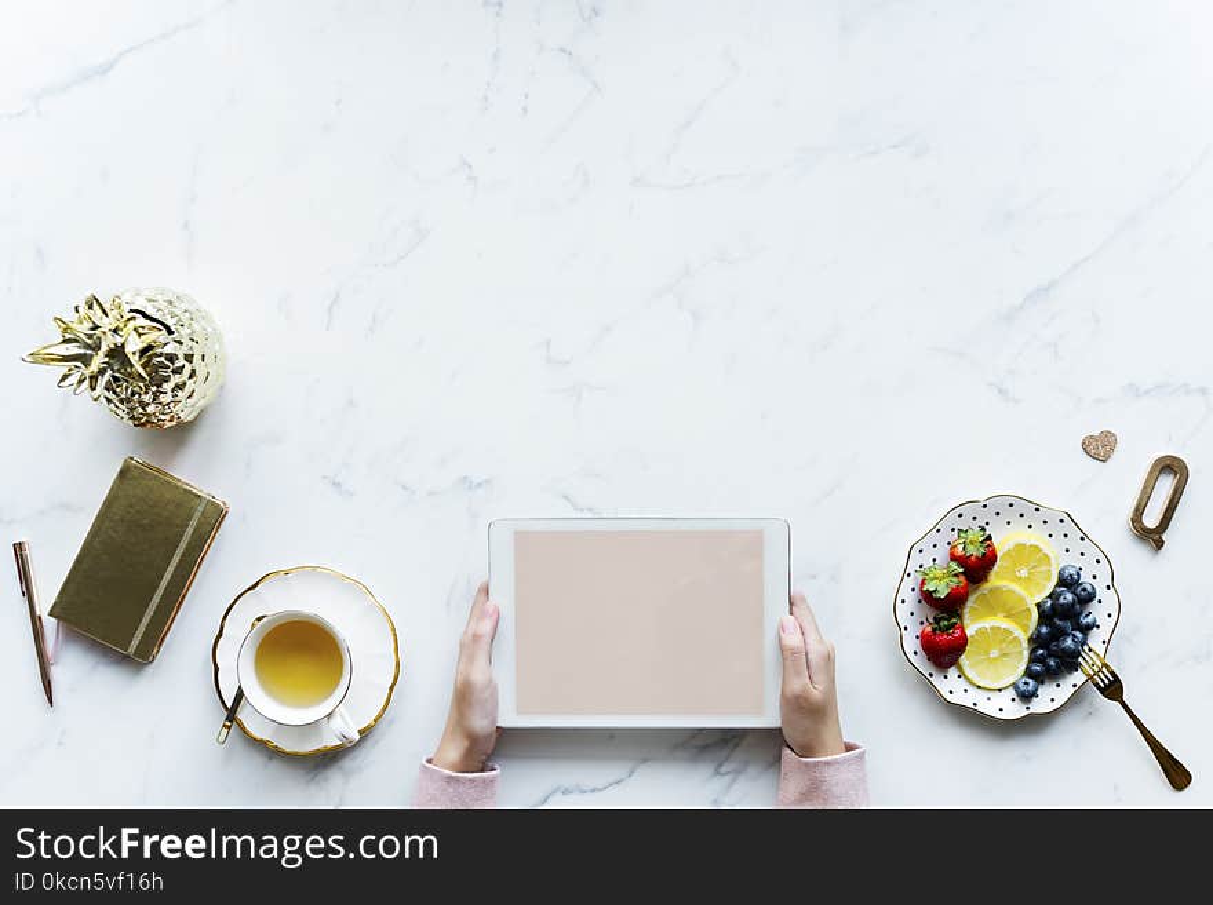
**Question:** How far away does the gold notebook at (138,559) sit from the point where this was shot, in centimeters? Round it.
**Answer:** 134

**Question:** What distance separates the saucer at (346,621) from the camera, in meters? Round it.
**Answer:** 1.33

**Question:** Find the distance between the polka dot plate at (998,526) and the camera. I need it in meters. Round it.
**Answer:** 1.32

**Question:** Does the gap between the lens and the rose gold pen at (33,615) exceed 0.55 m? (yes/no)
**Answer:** yes

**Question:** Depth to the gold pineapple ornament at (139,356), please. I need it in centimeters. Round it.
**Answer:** 126

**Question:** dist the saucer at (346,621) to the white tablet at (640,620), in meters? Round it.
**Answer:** 0.24

